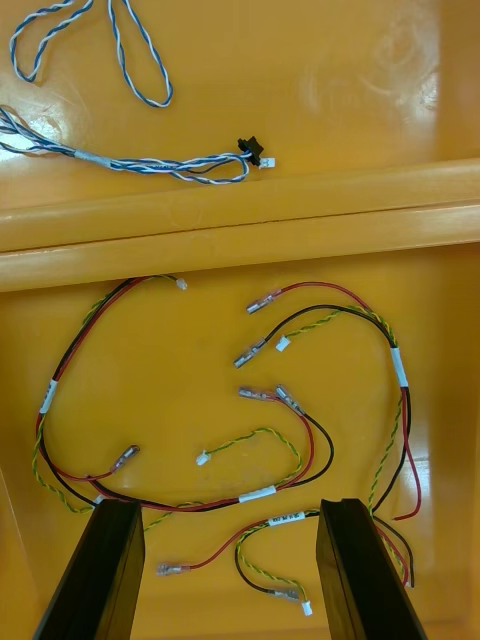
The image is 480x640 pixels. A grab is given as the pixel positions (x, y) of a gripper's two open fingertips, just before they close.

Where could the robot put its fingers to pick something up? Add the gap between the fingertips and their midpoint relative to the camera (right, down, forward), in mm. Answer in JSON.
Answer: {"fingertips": [[378, 395], [425, 383]], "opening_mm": 28, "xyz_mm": [101, 41, 232]}

